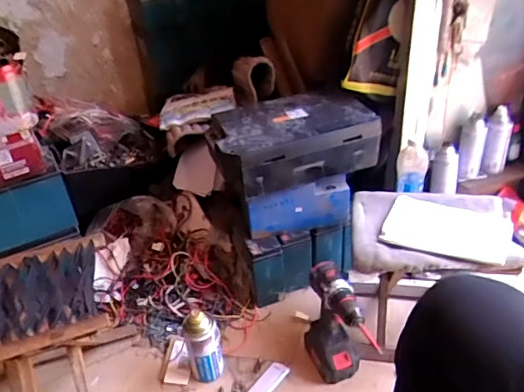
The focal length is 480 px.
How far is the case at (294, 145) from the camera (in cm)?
108.2
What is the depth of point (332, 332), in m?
0.889
